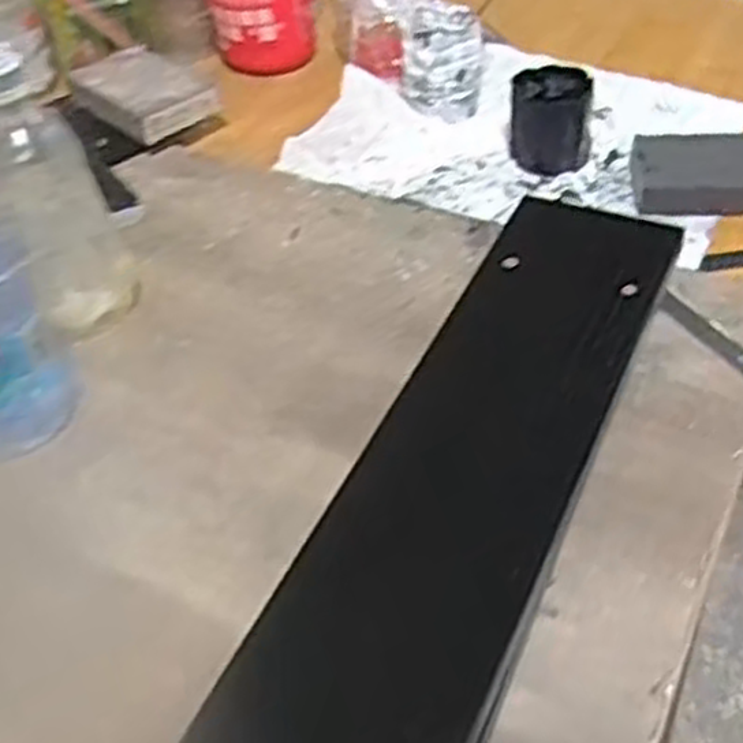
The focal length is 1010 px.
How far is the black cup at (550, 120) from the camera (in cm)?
75.6
